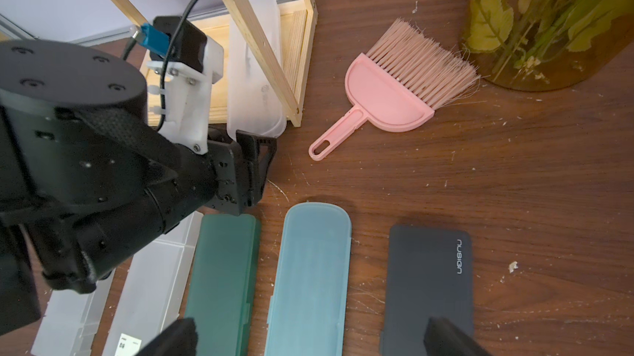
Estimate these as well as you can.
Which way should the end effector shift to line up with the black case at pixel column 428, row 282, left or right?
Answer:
right
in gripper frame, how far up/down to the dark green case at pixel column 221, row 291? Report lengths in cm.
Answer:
down: 12.7cm
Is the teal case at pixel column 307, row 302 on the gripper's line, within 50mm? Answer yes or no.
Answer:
no
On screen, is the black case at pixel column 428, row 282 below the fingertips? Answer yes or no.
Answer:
no
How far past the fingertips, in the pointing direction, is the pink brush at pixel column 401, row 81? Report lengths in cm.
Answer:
27.4cm
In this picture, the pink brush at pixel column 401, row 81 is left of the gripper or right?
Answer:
right
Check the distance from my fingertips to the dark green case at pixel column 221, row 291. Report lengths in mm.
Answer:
205mm
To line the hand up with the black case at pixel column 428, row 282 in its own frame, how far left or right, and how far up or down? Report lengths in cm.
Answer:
right: 11.4cm; down: 7.7cm
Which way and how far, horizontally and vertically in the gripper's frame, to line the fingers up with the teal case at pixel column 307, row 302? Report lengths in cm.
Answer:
right: 0.8cm; down: 11.8cm
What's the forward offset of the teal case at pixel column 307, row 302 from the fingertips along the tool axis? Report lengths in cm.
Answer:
11.6cm
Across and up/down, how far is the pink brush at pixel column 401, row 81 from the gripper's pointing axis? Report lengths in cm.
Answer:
right: 12.6cm; up: 6.5cm
